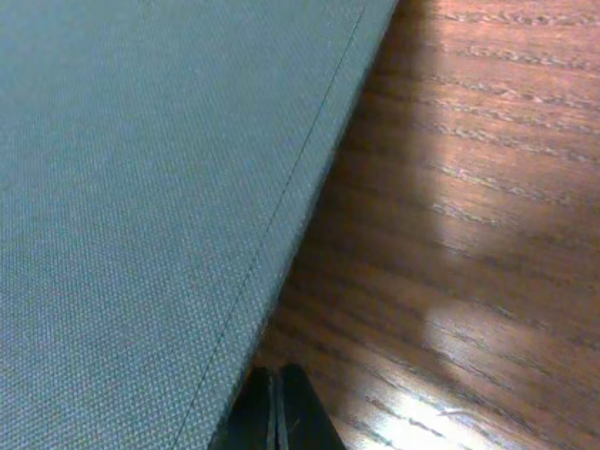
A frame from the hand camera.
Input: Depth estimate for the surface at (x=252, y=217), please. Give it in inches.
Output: 3.8 in
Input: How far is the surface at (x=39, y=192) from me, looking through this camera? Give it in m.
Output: 0.117 m
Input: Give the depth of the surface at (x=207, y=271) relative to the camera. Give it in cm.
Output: 9.4 cm
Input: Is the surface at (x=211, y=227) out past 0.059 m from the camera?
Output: Yes
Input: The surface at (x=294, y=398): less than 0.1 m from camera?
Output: Yes
